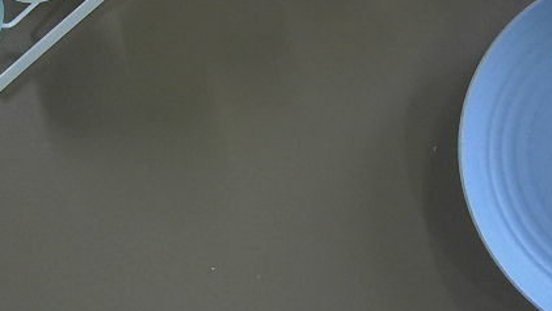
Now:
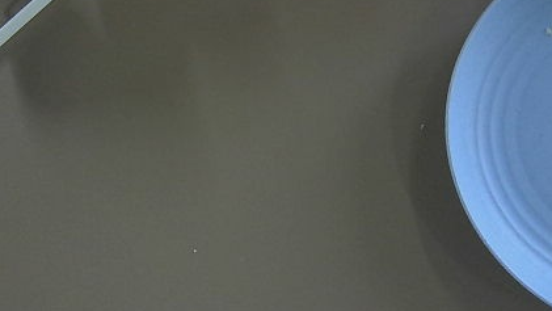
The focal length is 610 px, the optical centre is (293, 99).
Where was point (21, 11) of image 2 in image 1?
[48, 34]
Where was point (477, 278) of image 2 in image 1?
[489, 298]
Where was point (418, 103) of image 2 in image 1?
[431, 125]
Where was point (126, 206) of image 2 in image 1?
[147, 224]
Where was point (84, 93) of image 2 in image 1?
[107, 114]
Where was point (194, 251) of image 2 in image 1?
[213, 268]
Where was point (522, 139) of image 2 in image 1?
[533, 162]
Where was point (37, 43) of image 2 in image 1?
[62, 66]
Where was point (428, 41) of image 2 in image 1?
[440, 66]
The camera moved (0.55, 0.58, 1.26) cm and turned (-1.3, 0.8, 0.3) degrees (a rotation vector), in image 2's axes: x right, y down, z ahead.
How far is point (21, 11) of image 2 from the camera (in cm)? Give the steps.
In image 1: (48, 34)
Lens distortion: small
Without the rotation = (48, 34) rotated by (1.3, -0.8, -0.3) degrees = (37, 21)
Shift in x = 37 - 21 = 16 px
Pixels from centre = 37 - 293 = -256 px
Depth = (focal length × move right - pixels from centre × move ahead) / shift = (610 × 0.55 - (-256) × 1.26) / 16 = (335.5 - (-322.56)) / 16 = 658.06 / 16 = 41.1 cm
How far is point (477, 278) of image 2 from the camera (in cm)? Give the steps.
In image 1: (489, 298)
Lens distortion: small
Without the rotation = (489, 298) rotated by (1.3, -0.8, -0.3) degrees = (479, 281)
Shift in y = 281 - 278 = 3 px, too small to triangulate
Estimated depth ≈ 36.4 cm
